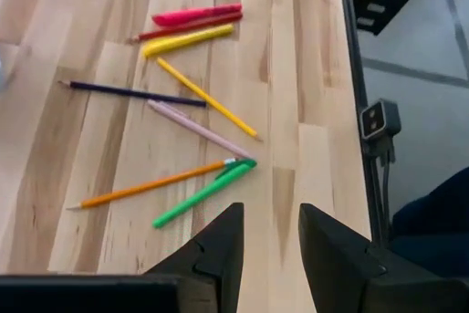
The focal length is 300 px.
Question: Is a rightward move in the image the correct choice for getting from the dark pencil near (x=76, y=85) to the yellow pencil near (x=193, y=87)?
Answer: yes

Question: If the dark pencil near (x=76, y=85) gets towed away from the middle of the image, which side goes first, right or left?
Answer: left

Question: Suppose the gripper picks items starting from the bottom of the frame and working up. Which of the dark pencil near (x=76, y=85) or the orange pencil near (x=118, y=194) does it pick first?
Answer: the orange pencil

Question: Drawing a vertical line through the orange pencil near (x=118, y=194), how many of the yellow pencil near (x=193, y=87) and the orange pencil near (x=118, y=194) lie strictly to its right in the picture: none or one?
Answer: one

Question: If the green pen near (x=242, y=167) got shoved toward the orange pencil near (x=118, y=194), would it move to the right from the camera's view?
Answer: no

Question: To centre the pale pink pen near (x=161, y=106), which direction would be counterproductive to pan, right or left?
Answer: right

